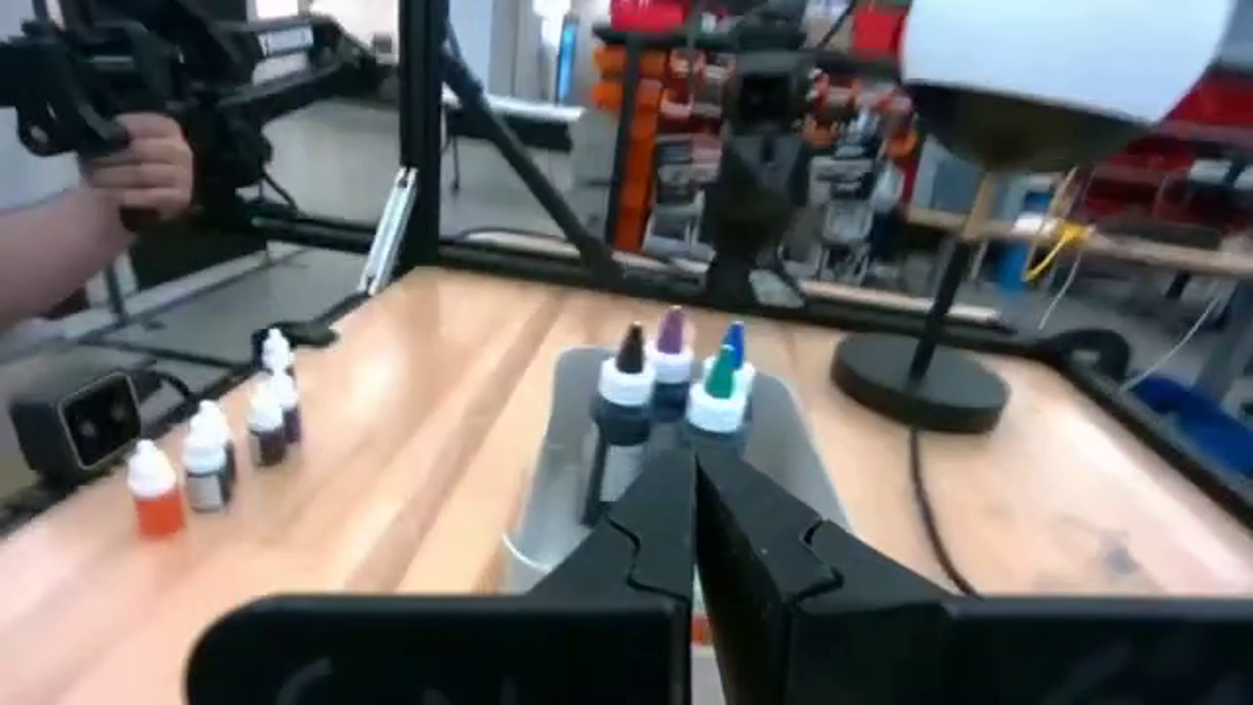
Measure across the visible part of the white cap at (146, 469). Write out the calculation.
True span: about 2.6 cm
Edges: (136, 447), (160, 496)
Span in the image = sqrt((160 - 136)^2 + (496 - 447)^2) = 55 px
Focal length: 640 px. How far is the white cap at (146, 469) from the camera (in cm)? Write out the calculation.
Distance = focal length * true span / span in the image = 640 * 2.6 / 55 = 30.3 cm
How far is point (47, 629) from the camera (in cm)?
26.1
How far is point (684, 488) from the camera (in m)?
0.084
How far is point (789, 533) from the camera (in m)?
0.070
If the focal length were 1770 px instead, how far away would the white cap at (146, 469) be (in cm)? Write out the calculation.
Distance = focal length * true span / span in the image = 1770 * 2.6 / 55 = 83.7 cm
